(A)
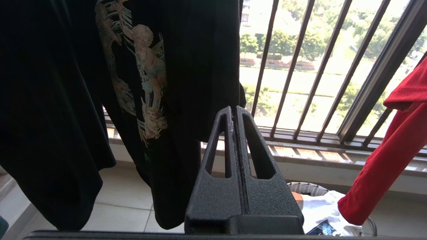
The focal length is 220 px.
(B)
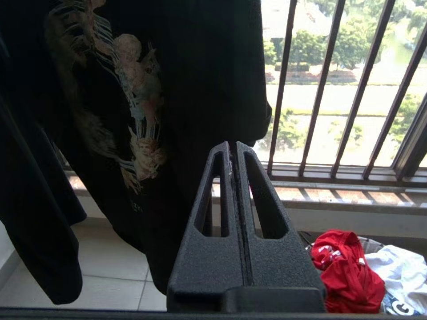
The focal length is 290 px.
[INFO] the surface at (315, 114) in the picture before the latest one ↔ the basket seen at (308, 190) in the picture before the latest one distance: 0.43 metres
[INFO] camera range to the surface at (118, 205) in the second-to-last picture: 1.25 metres
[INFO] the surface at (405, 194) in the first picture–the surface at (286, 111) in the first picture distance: 0.93 metres
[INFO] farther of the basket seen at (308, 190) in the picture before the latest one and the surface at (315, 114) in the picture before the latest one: The surface at (315, 114) in the picture before the latest one
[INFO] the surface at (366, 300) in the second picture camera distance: 0.73 metres
